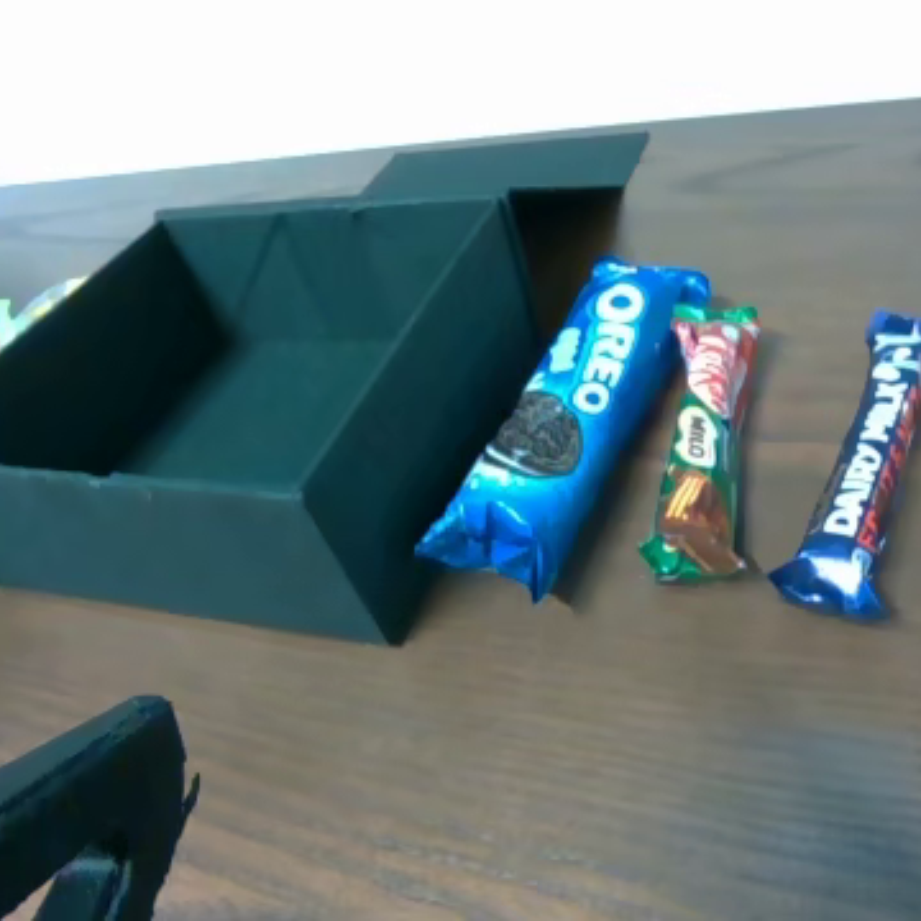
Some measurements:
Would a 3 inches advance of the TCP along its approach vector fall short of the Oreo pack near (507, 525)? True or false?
true
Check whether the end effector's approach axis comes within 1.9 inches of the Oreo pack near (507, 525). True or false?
false
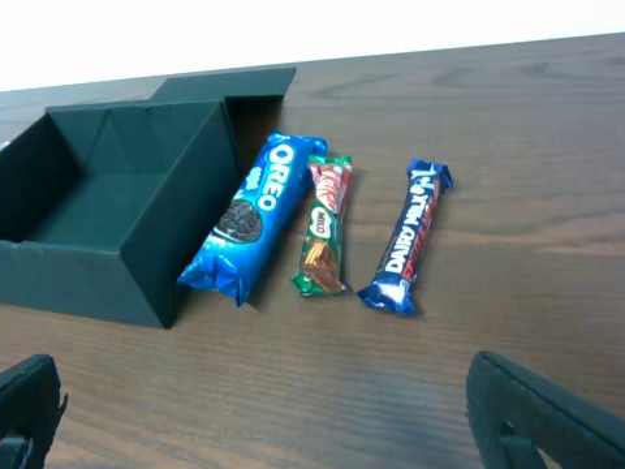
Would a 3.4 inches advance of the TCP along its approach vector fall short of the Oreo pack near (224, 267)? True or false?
true
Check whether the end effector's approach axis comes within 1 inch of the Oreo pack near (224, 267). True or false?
false
